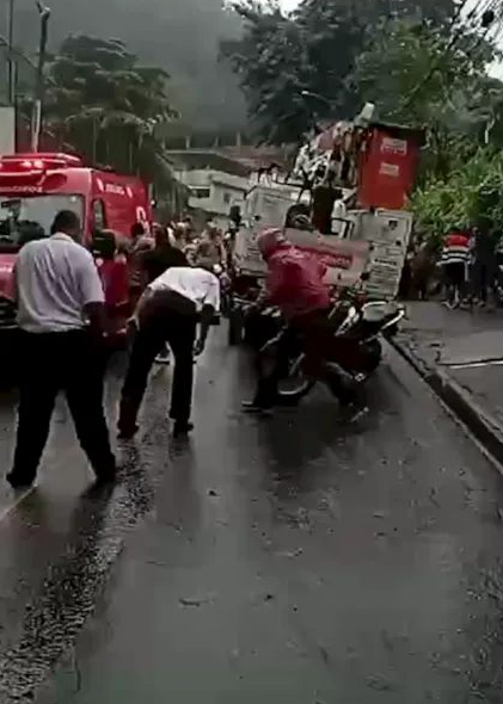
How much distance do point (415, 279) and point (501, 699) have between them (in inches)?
1049

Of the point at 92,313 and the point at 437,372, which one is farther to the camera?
the point at 437,372

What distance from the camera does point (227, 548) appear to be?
798cm

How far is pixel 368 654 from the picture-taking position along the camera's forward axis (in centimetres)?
608

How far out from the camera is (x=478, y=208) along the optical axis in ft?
102

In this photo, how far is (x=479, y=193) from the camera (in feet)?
104

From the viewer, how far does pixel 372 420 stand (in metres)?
13.7

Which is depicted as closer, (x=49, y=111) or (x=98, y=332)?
(x=98, y=332)

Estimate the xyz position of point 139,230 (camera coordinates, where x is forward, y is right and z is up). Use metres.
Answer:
(19.16, -1.50, 1.61)

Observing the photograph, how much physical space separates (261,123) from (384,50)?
1023 cm

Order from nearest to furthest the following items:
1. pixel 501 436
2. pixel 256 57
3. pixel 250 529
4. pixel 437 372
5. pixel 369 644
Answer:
pixel 369 644
pixel 250 529
pixel 501 436
pixel 437 372
pixel 256 57

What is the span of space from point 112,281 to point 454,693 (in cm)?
1202

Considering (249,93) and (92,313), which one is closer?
(92,313)

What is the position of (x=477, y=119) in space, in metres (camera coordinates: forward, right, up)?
(31.18, 4.88, 5.02)

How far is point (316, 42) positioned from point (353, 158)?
31698 millimetres

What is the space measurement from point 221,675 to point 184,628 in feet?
2.29

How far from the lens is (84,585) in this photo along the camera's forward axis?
7.13 metres

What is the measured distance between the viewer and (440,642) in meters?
6.31

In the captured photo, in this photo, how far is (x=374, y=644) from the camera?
20.4 ft

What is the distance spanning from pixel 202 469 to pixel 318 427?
2.60 m

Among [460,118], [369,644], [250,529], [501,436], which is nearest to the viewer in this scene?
[369,644]

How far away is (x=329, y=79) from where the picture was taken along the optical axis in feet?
170

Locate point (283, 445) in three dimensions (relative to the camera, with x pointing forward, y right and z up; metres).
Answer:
(11.83, 0.26, -0.77)
